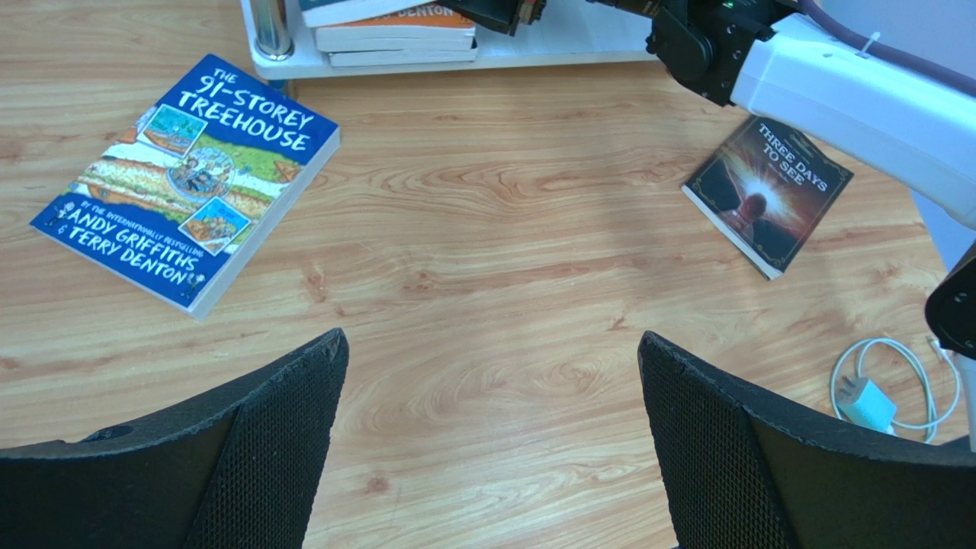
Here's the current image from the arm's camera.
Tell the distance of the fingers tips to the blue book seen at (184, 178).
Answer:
roughly 35.8 centimetres
